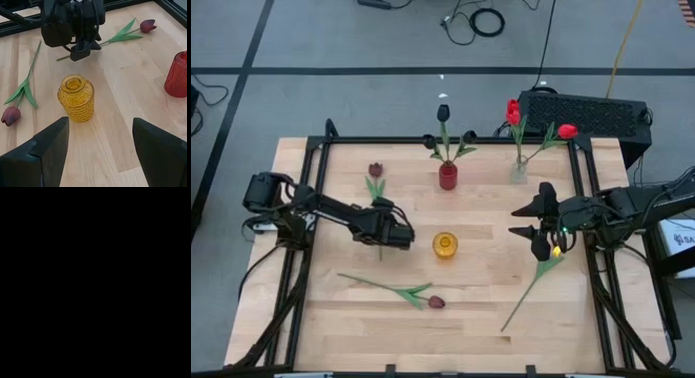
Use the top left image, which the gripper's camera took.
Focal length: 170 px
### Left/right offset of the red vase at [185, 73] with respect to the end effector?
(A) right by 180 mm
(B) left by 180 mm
A

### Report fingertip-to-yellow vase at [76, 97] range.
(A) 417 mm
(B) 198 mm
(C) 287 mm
B

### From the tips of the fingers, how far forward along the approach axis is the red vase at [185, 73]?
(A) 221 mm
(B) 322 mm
A

